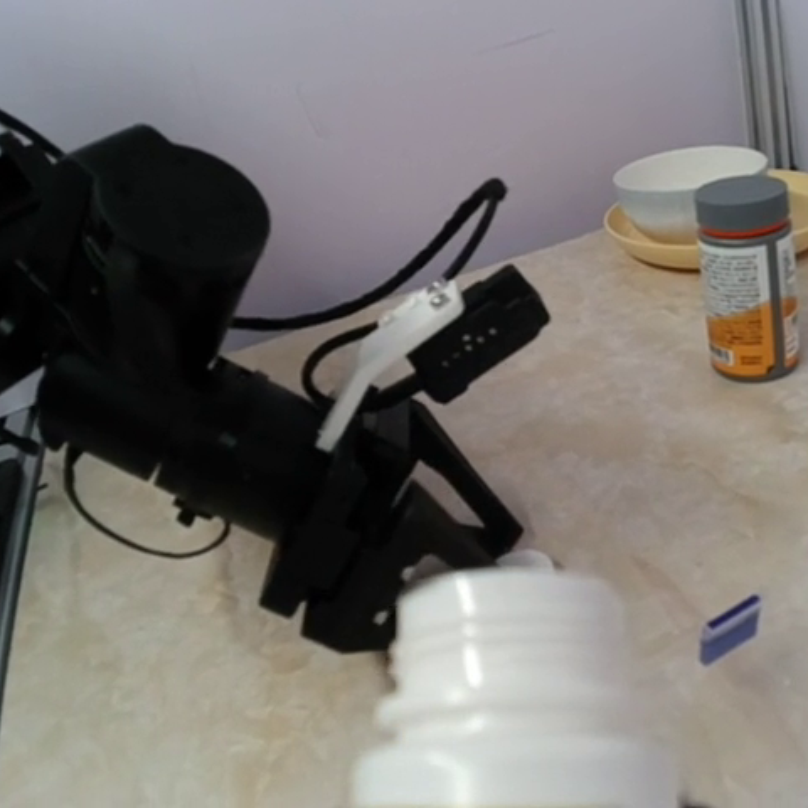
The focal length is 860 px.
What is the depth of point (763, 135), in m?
0.84
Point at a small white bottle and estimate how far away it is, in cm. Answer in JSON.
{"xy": [512, 711], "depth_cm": 7.4}
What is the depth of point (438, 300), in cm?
29.4
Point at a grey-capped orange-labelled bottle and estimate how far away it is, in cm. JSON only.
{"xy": [743, 211], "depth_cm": 43.1}
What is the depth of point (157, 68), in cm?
61.9
